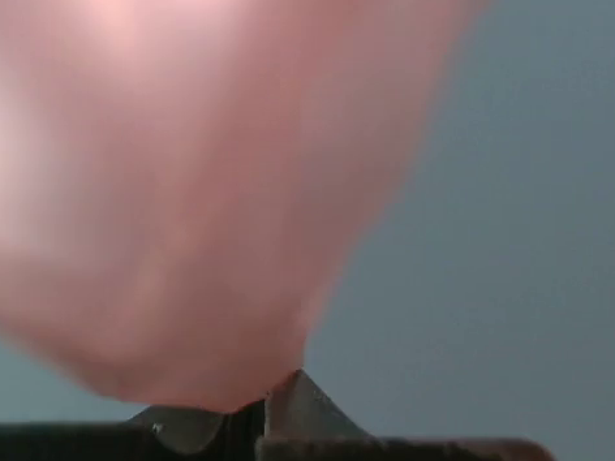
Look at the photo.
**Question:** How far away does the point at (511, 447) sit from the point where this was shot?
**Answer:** The camera is 1.3 inches from the point at (511, 447).

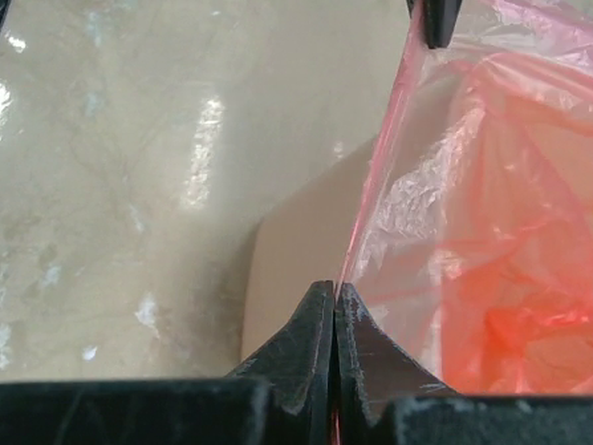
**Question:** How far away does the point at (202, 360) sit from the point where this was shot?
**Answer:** The camera is 15.9 inches from the point at (202, 360).

